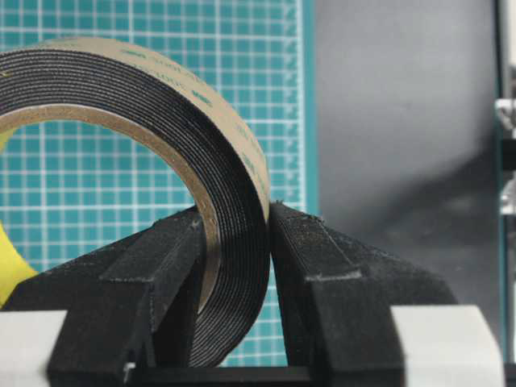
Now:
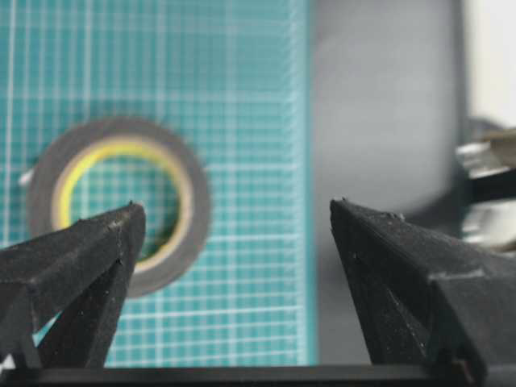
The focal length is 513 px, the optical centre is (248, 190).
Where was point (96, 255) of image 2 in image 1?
on the gripper
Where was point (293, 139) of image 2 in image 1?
[298, 89]
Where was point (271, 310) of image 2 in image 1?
hidden
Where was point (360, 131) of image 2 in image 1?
[378, 80]
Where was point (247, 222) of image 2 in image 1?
hidden
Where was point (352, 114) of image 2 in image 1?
[370, 58]
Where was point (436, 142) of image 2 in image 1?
[468, 94]
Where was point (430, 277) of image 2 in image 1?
on the gripper
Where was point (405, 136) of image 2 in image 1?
[431, 87]
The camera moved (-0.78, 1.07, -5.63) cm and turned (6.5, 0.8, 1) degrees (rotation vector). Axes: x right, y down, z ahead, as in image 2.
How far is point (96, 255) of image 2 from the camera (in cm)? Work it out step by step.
In image 1: it moves with the camera, so can't triangulate
Depth by eye ≈ 12.4 cm
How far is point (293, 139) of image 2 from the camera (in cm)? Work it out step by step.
In image 1: (298, 89)
Lens distortion: small
With the camera's turn undone = (298, 89) rotated by (-6.5, -0.8, -1) degrees = (289, 148)
Disparity in y = 148 − 139 = 9 px, too small to triangulate
Depth by eye ≈ 37.2 cm
